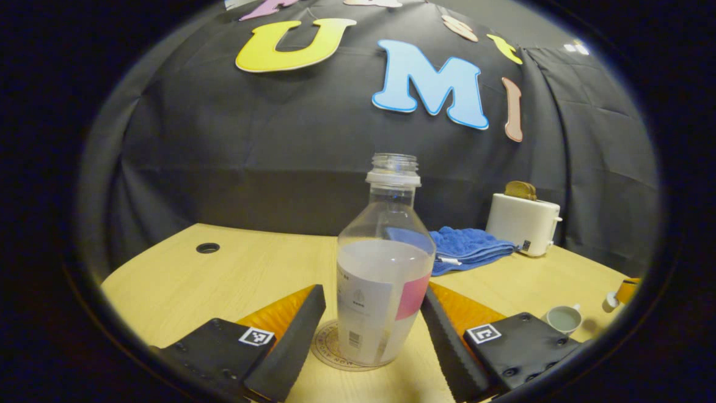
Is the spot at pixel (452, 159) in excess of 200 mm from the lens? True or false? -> True
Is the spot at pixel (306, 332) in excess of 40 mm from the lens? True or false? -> True
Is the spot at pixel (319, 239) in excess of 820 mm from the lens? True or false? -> False
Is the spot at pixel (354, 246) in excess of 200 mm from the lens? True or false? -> False
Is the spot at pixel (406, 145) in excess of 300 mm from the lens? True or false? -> True
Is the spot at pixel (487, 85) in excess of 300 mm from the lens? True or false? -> True
